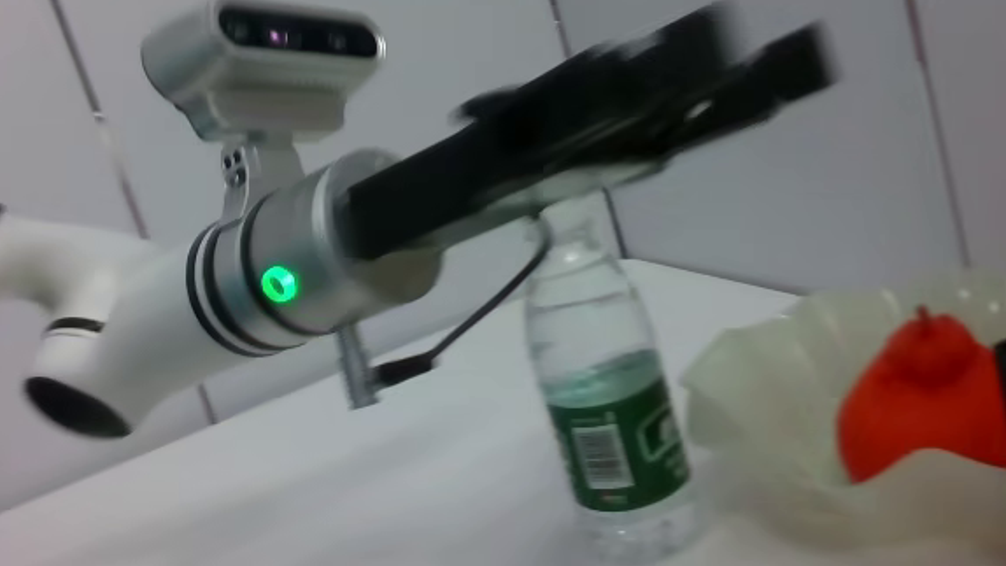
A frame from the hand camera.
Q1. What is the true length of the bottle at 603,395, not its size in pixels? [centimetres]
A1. I'd say 16.1 cm.

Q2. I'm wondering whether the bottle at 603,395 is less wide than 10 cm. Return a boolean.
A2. True

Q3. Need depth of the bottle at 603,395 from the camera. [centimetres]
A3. About 48.4 cm from the camera.

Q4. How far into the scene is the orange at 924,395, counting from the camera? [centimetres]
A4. It's about 47.7 cm away.

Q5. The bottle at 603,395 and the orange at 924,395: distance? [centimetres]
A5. It comes to 14.1 cm.

